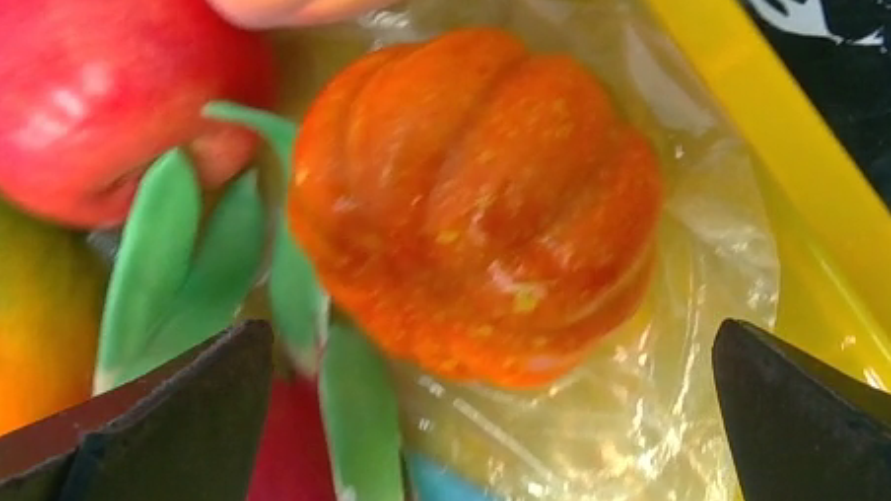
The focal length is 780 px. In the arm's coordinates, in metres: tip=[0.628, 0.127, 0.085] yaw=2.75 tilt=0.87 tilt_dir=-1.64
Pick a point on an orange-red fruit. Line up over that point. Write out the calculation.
Orange-red fruit: at (478, 198)
Where the gripper would land: (495, 339)
Error right in the picture ≈ 0.002 m
Error up in the picture ≈ 0.028 m
Picture right, in the arm's axes = (cos(yaw), sin(yaw)) = (cos(2.75), sin(2.75)) = (-0.924, 0.382)
Picture up, in the arm's axes = (-sin(yaw), cos(yaw)) = (-0.382, -0.924)
Move = error right × picture right + error up × picture up = 0.002 × (-0.924, 0.382) + 0.028 × (-0.382, -0.924) = (-0.013, -0.025) m
Goal = tip + move = (0.628, 0.127) + (-0.013, -0.025) = (0.615, 0.102) m
Length of the move = √((-0.013)² + (-0.025)²) = 0.028 m
Lined up already (within 0.02 m)? 0.028 ≥ 0.02, so no
